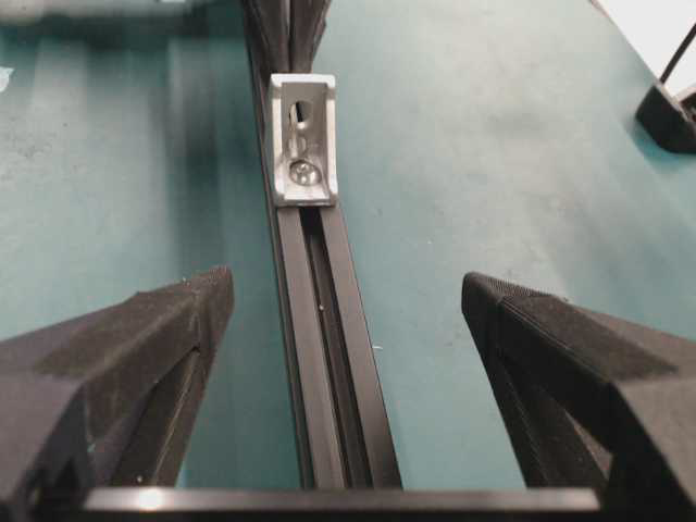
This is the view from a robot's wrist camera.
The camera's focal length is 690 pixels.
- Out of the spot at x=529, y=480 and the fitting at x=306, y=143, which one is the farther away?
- The fitting at x=306, y=143.
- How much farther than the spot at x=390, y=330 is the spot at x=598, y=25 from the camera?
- 6.5 inches.
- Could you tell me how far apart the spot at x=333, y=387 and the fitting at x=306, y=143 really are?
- 3.2 inches.
